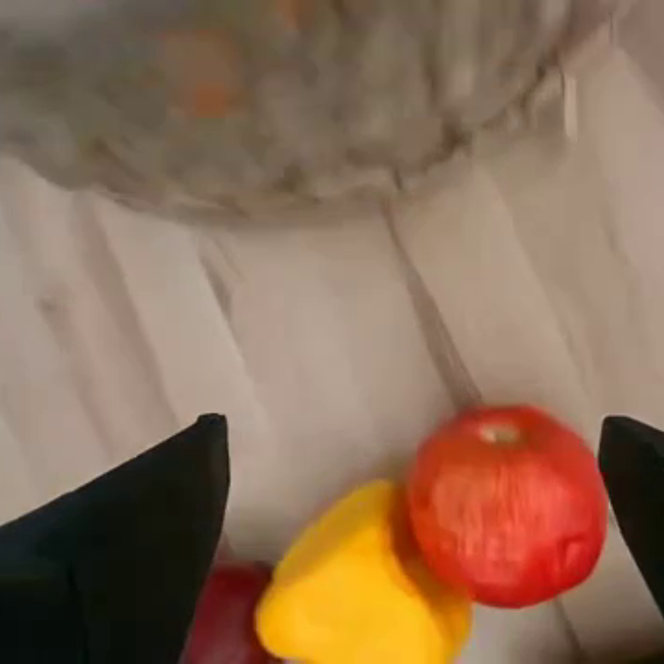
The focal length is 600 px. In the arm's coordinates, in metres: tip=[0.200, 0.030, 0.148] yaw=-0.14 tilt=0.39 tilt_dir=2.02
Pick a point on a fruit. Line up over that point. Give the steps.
Fruit: pixel (506, 478)
Where the gripper would land: (473, 365)
Offset right in the picture ≈ 0.015 m
Offset up in the picture ≈ -0.033 m
Picture right, in the arm's axes = (cos(yaw), sin(yaw)) = (cos(-0.14), sin(-0.14)) = (0.990, -0.140)
Picture up, in the arm's axes = (-sin(yaw), cos(yaw)) = (0.140, 0.990)
Move = offset right · picture right + offset up · picture up = 0.015 · (0.990, -0.140) + (-0.033) · (0.140, 0.990) = (0.010, -0.035) m
New position = tip + move = (0.200, 0.030) + (0.010, -0.035) = (0.210, -0.005) m
Length of the move = √(0.010² + (-0.035)²) = 0.036 m
Lined up before moving (within 0.02 m)? 0.036 ≥ 0.02, so no
